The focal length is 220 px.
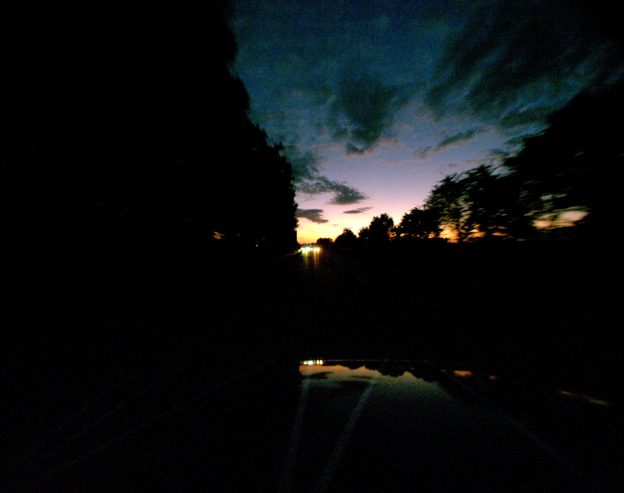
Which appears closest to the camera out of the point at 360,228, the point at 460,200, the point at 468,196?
the point at 468,196

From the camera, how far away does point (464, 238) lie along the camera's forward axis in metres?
31.1

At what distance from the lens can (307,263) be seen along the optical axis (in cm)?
2159

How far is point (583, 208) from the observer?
18929 mm

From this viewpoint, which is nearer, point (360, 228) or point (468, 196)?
point (468, 196)

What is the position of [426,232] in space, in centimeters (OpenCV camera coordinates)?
(2047, -295, 3944)

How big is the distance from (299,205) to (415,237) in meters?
27.2

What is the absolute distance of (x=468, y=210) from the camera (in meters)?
27.5

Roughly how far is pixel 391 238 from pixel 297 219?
139ft

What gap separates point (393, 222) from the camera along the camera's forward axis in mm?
62972

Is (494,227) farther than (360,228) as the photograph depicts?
No

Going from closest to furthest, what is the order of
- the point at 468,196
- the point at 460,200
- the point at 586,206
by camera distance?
1. the point at 586,206
2. the point at 468,196
3. the point at 460,200

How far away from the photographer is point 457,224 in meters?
27.7

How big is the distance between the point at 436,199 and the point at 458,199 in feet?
11.3

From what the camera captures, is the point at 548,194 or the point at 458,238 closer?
the point at 548,194

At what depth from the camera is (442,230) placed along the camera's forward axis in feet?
123

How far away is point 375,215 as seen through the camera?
65.5 metres

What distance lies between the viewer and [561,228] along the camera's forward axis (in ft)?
65.6

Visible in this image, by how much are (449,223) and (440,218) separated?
166 centimetres

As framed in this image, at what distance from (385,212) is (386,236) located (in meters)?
7.76

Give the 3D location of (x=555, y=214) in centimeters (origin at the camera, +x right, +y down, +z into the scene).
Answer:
(2212, -315, 2003)

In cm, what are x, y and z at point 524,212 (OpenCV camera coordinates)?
(2179, -378, 2256)

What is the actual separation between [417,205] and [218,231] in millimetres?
33318
